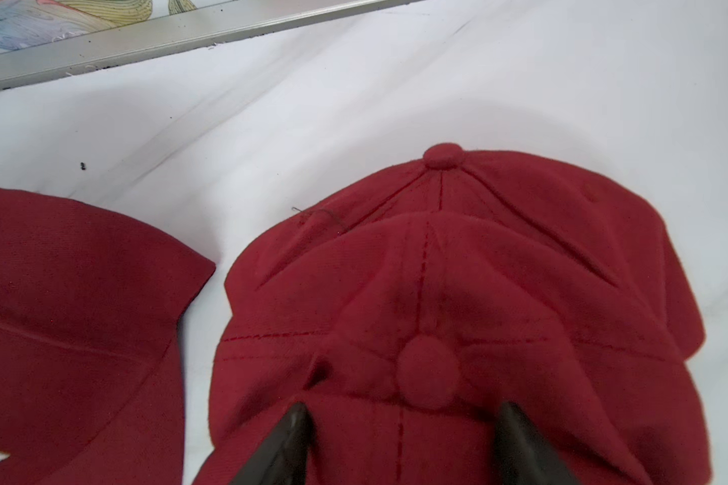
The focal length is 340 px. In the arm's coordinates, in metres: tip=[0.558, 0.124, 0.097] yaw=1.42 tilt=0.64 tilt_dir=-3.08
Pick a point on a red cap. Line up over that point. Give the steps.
Red cap: pixel (62, 288)
Spot straight below the gripper: (404, 425)
Error right in the picture ≈ -0.145 m
Error up in the picture ≈ 0.035 m
Picture right, in the arm's axes = (cos(yaw), sin(yaw)) = (cos(1.42), sin(1.42)) = (0.150, 0.989)
Picture up, in the arm's axes = (-sin(yaw), cos(yaw)) = (-0.989, 0.150)
Move = error right × picture right + error up × picture up = -0.145 × (0.150, 0.989) + 0.035 × (-0.989, 0.150) = (-0.056, -0.138) m
New position = tip + move = (0.558, 0.124) + (-0.056, -0.138) = (0.502, -0.014) m
Length of the move = √((-0.056)² + (-0.138)²) = 0.149 m
Lined up to begin with (within 0.02 m)? 0.149 ≥ 0.02, so no
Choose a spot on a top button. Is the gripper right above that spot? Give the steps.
Top button: pixel (445, 155)
Spot straight below the gripper: (404, 425)
Error right in the picture ≈ 0.012 m
Error up in the picture ≈ 0.083 m
Picture right, in the arm's axes = (cos(yaw), sin(yaw)) = (cos(1.42), sin(1.42)) = (0.150, 0.989)
Picture up, in the arm's axes = (-sin(yaw), cos(yaw)) = (-0.989, 0.150)
Move = error right × picture right + error up × picture up = 0.012 × (0.150, 0.989) + 0.083 × (-0.989, 0.150) = (-0.080, 0.024) m
New position = tip + move = (0.558, 0.124) + (-0.080, 0.024) = (0.478, 0.148) m
Length of the move = √((-0.080)² + 0.024²) = 0.084 m
Lined up (within 0.02 m)? 0.084 ≥ 0.02, so no
